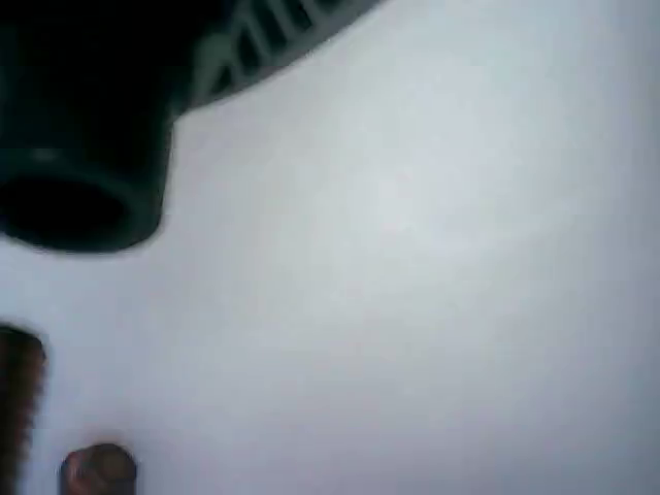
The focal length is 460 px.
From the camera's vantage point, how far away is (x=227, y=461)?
19.6 cm

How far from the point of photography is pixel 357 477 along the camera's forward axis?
0.203m

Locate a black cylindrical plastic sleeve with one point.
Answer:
(75, 190)

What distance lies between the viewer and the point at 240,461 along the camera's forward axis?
0.197 m

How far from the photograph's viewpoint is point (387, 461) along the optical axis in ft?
0.686
